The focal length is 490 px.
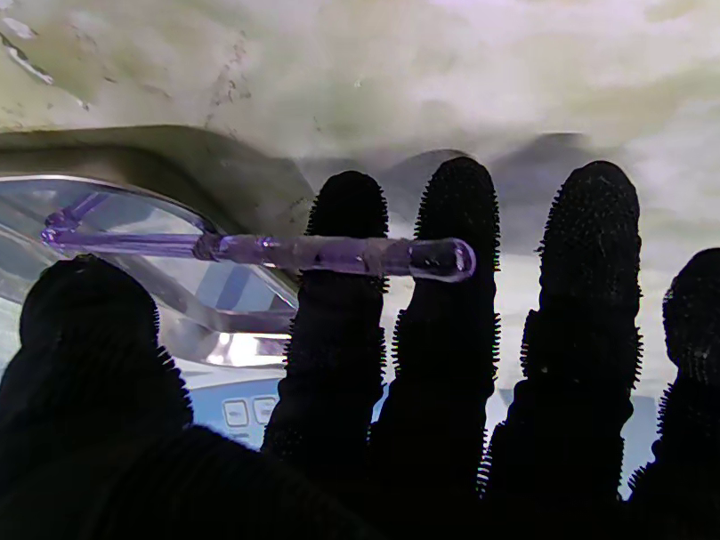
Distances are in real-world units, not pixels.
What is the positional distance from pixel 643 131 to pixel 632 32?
2.9cm

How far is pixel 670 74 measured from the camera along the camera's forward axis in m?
0.087

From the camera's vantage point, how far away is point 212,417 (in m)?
0.545

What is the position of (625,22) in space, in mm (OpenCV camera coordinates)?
(45, -42, 78)

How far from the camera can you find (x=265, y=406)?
541 millimetres

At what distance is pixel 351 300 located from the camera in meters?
0.100

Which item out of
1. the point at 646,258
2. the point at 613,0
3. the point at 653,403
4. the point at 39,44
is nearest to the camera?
the point at 613,0

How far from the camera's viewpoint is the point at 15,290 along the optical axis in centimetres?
19.6

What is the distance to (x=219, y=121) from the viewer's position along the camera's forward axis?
119 millimetres

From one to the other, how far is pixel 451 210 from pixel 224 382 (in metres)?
0.506

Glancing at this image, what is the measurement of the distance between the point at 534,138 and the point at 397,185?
40 millimetres

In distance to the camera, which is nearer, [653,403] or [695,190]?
[695,190]

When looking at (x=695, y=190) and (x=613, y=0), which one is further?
(x=695, y=190)

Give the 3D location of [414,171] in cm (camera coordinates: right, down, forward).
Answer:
(1.5, -2.6, 12.7)

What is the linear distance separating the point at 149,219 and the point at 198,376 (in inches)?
17.57

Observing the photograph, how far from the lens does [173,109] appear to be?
0.117 meters

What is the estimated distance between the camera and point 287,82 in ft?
0.341
